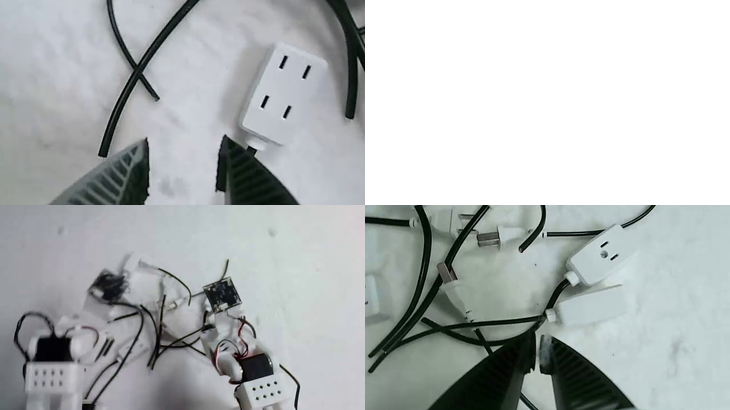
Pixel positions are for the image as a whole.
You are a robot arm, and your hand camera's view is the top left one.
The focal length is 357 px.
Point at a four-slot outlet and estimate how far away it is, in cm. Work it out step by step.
Location: (283, 93)
Opposite edges: (262, 139), (301, 50)
Span in pixels = sqrt((301 - 262)^2 + (139 - 50)^2) = 97 px
Actual span: about 5.1 cm
Distance = focal length * actual span / span in pixels = 357 * 5.1 / 97 = 18.8 cm
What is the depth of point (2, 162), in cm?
23.4
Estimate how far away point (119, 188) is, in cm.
10.0
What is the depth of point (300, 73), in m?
0.19
